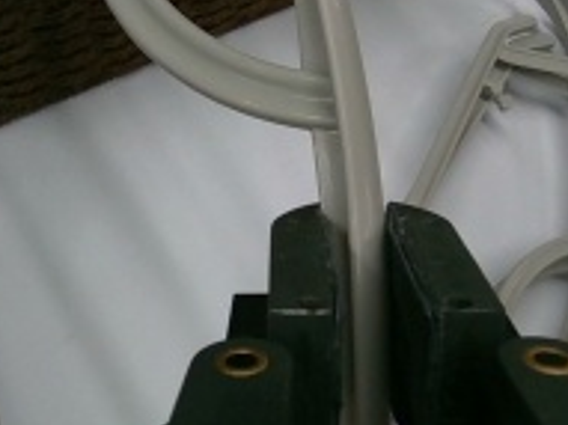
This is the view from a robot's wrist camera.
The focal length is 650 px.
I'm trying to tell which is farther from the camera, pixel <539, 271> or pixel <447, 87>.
pixel <447, 87>

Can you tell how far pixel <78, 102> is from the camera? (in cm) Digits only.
34.2

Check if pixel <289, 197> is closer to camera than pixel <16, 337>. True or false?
false

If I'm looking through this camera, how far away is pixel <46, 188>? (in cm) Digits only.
31.6

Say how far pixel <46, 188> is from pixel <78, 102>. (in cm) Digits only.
5.3

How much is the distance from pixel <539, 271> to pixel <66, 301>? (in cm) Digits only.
21.5

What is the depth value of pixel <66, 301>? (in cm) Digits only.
28.9

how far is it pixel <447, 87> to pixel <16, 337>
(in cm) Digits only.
25.6

